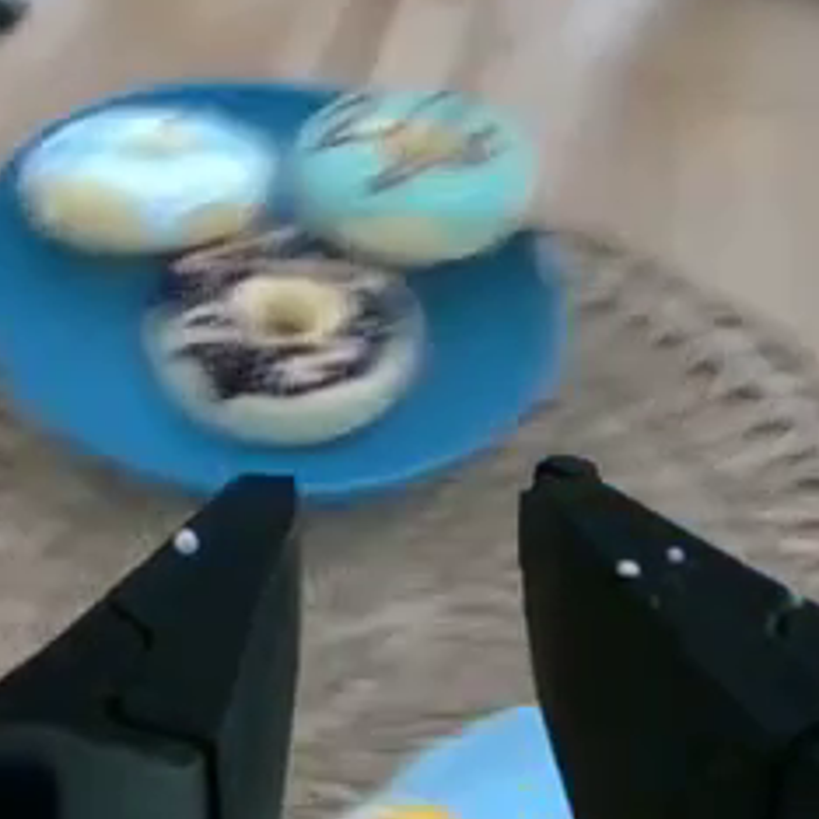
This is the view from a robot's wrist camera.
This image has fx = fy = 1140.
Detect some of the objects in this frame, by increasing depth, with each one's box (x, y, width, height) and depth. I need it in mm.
- donut: [147, 228, 277, 216]; 344 mm
- donut: [18, 105, 258, 147]; 359 mm
- donut: [290, 91, 249, 175]; 367 mm

